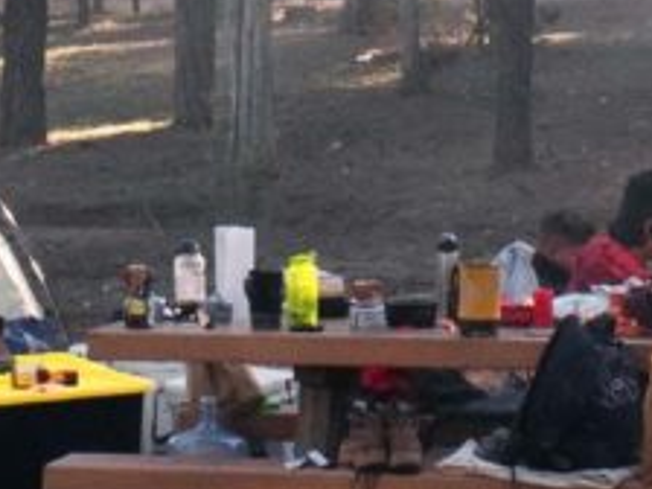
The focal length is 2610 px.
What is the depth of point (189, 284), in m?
9.08
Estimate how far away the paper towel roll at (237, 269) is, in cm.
904.7
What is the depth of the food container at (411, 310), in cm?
827.3
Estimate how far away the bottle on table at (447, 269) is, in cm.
845.3
